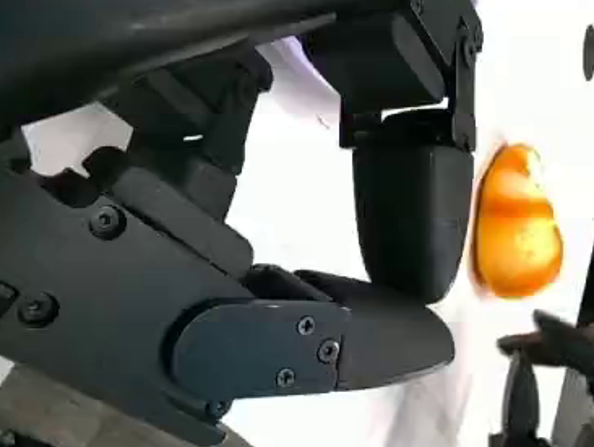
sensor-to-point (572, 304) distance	26 in
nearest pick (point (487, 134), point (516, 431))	point (516, 431)
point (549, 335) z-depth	12 in
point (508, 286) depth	17 in
